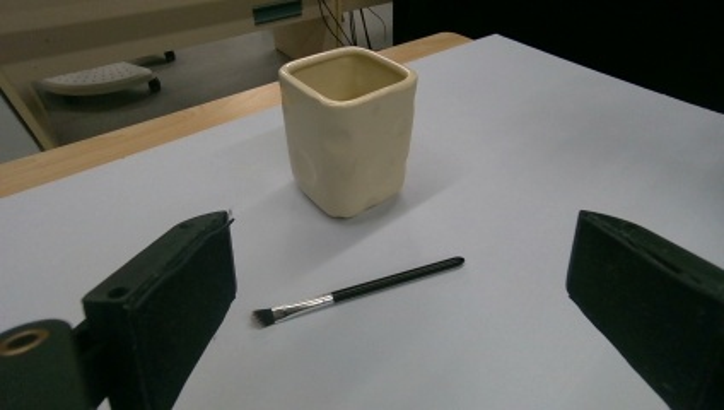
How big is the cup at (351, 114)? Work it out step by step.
Real size ~ 12.9 cm
Endpoints: (344, 49), (362, 210)
Size in pixels = sqrt((362 - 344)**2 + (210 - 49)**2) = 162 px
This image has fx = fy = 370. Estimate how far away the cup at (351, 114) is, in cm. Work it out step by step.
Depth = focal length * real size / size in pixels = 370 * 12.9 / 162 = 29.5 cm
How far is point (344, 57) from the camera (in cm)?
29.4
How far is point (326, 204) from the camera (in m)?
0.289
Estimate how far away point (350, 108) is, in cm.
23.1
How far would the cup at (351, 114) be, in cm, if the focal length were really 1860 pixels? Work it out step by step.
Depth = focal length * real size / size in pixels = 1860 * 12.9 / 162 = 148.1 cm
